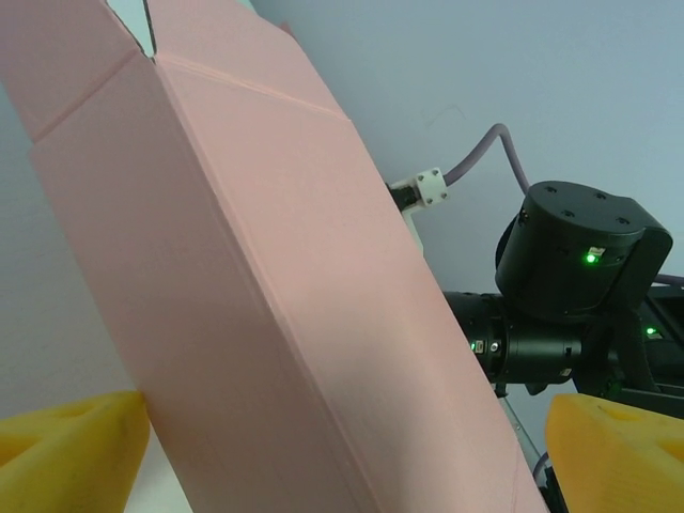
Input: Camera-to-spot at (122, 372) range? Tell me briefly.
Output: 18.8 centimetres from the camera.
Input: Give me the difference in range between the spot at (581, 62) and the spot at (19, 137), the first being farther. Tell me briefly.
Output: The spot at (581, 62) is 30.2 centimetres farther back.
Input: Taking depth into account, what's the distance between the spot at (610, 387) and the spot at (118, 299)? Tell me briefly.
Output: approx 21.6 centimetres
